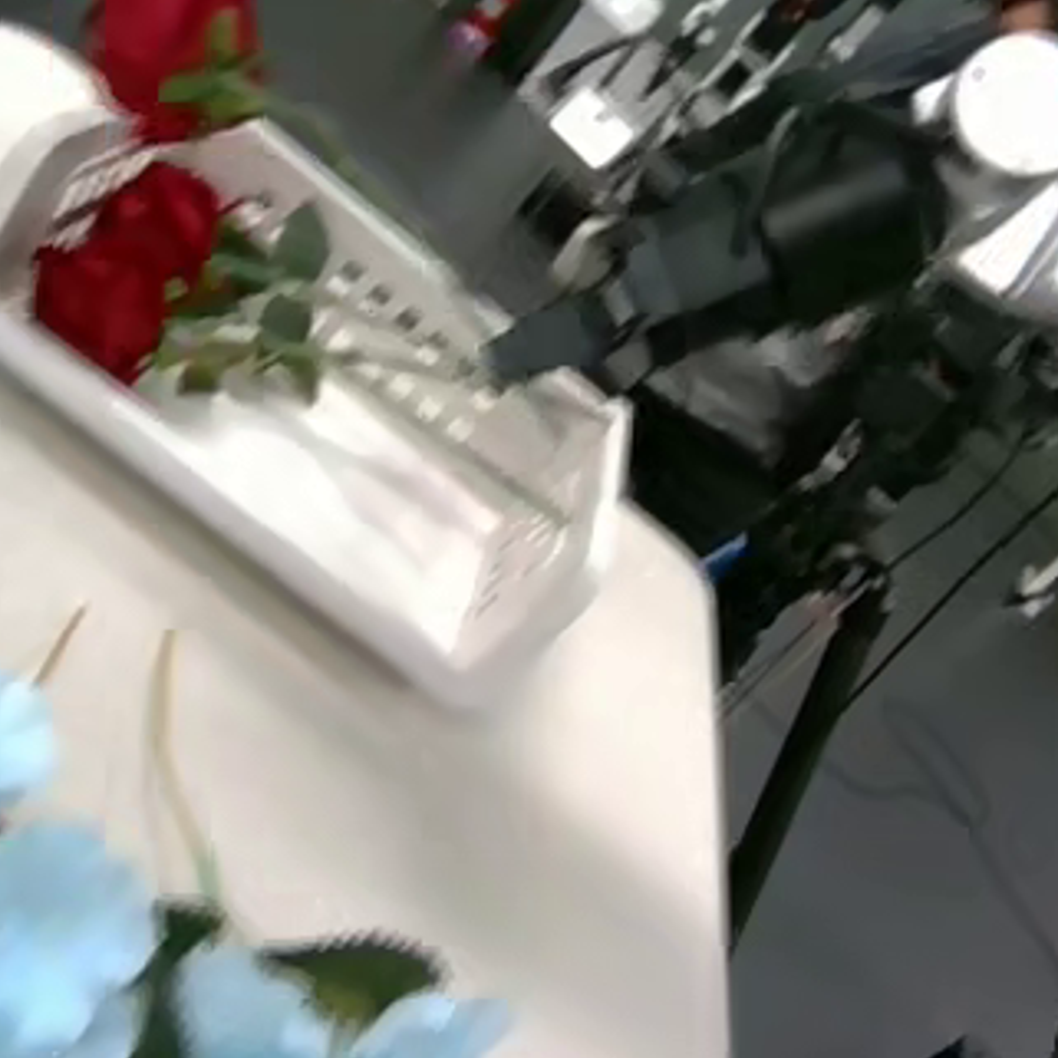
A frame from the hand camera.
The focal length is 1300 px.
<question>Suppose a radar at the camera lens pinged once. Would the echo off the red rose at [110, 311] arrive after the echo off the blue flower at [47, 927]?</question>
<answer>Yes</answer>
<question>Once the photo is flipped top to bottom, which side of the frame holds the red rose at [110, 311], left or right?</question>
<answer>Left</answer>
